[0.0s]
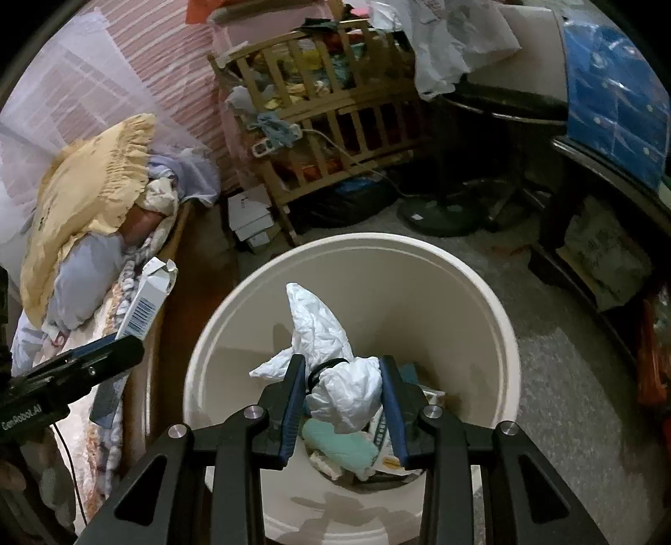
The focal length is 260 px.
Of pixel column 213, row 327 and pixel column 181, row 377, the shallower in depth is pixel column 213, row 327.
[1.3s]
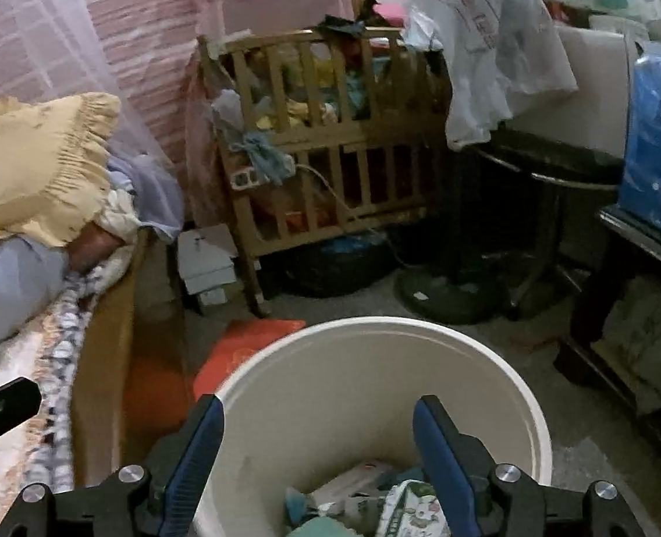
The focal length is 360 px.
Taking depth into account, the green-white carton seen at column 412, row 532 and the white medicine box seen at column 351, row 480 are 13 centimeters apart.
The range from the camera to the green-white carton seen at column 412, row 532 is 27 centimeters.
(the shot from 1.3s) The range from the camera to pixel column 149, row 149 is 84 centimeters.
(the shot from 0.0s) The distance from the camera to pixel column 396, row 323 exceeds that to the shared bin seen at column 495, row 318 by 16 centimeters.
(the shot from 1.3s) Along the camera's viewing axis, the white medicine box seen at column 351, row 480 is 38 centimeters out.
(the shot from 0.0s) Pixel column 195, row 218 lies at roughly 61 centimeters from the camera.
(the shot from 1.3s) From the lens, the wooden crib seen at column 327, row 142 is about 97 centimeters away.
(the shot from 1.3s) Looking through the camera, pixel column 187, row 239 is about 124 centimeters away.
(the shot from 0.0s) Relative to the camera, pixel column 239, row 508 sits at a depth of 4 centimeters.
